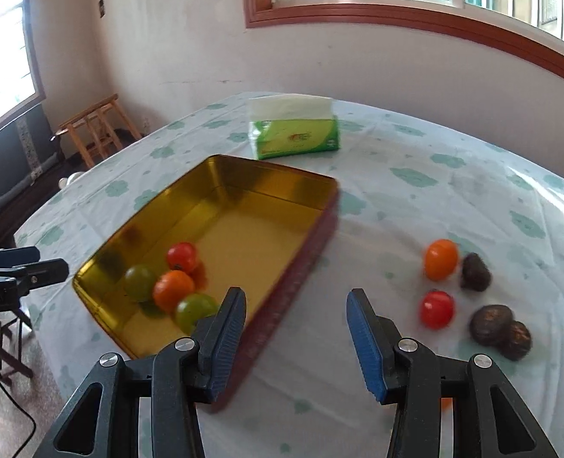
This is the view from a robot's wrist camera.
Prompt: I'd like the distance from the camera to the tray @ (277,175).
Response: Depth: 29.7 cm.

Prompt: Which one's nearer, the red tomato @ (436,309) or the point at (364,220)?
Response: The red tomato @ (436,309) sits closer.

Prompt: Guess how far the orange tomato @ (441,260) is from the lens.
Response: Looks like 19.6 cm.

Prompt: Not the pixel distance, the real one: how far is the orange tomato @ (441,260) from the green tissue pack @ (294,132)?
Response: Roughly 27.2 cm.

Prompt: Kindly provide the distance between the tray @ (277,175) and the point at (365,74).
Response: 64.5 cm or so.

